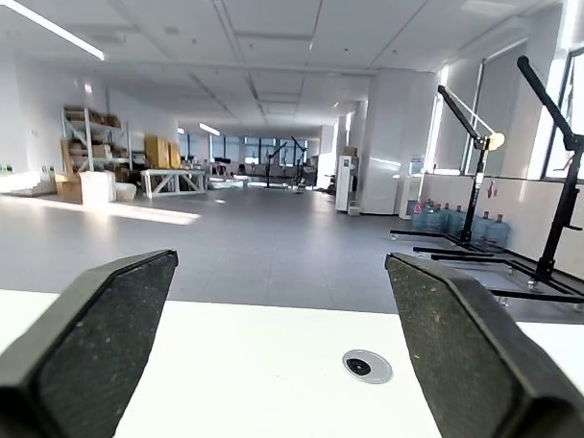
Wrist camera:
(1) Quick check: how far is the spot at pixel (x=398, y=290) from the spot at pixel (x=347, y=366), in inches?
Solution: Approx. 11.5 inches.
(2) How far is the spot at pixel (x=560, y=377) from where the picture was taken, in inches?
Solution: Approx. 3.4 inches.
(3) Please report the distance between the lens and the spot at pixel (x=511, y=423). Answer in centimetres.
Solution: Approx. 8.8 centimetres.
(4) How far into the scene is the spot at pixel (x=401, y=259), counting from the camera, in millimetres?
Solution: Approx. 92 millimetres.
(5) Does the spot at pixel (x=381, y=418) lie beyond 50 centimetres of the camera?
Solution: No.
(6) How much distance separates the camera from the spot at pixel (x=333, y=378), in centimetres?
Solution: Approx. 31.9 centimetres.
